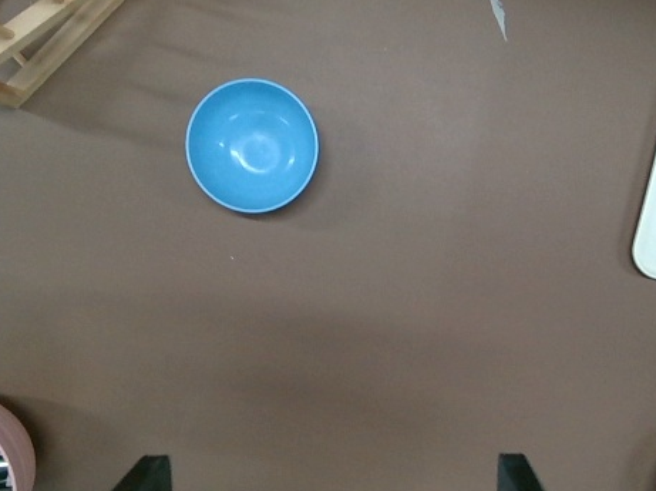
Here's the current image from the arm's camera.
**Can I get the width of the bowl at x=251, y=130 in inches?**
5.3 in

